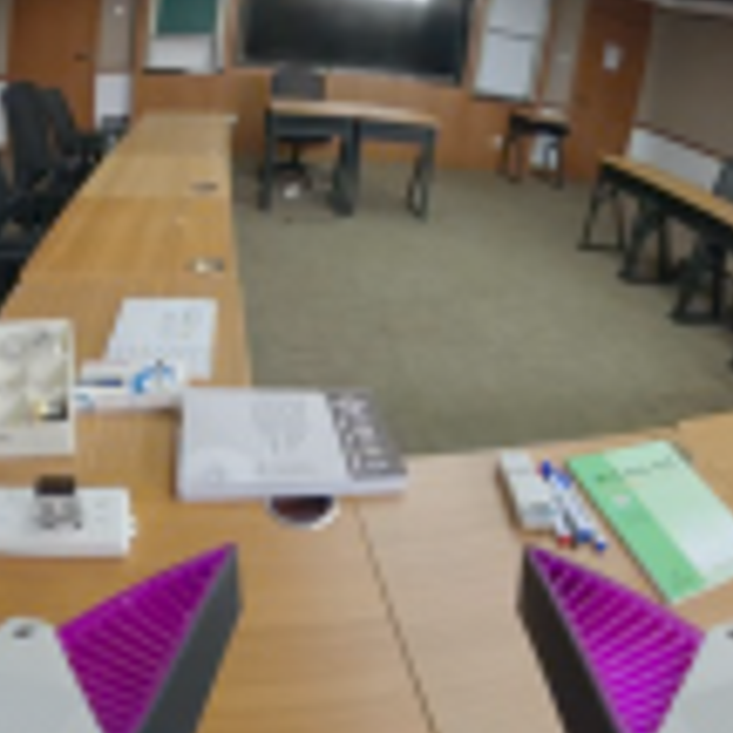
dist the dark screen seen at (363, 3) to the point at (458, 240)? 9.3 feet.
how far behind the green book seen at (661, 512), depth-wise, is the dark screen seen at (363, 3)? 13.7 feet.
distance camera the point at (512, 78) 18.9 feet.
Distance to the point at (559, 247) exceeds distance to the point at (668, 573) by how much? 11.9 feet.
